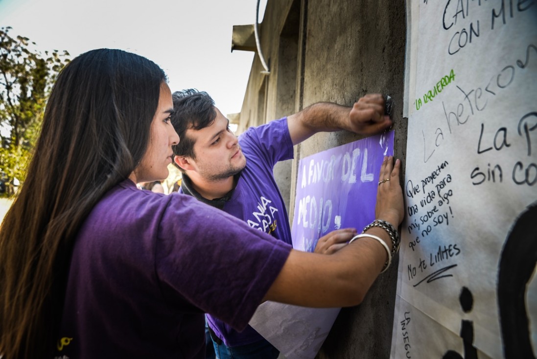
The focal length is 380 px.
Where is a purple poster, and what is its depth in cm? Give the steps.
Pixel: (338, 189)
Edges: (292, 246), (390, 131)
Size in the image = sqrt((390 - 292)^2 + (246 - 131)^2) = 151 px
Physical size: about 35.9 cm
Depth = focal length * physical size / size in the image = 380 * 35.9 / 151 = 90.3 cm
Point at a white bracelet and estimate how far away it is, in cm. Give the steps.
Pixel: (381, 243)
Edges: (361, 233), (391, 261)
Size in the image = sqrt((391 - 361)^2 + (261 - 233)^2) = 41 px
Physical size: about 6.2 cm
Depth = focal length * physical size / size in the image = 380 * 6.2 / 41 = 57.5 cm
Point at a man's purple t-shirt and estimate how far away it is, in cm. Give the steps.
Pixel: (259, 203)
Edges: (234, 345), (273, 120)
Size in the image = sqrt((273 - 234)^2 + (345 - 120)^2) = 228 px
Physical size: about 61.6 cm
Depth = focal length * physical size / size in the image = 380 * 61.6 / 228 = 102.7 cm
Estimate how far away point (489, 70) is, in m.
0.461
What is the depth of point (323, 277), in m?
0.490
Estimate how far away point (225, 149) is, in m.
1.021
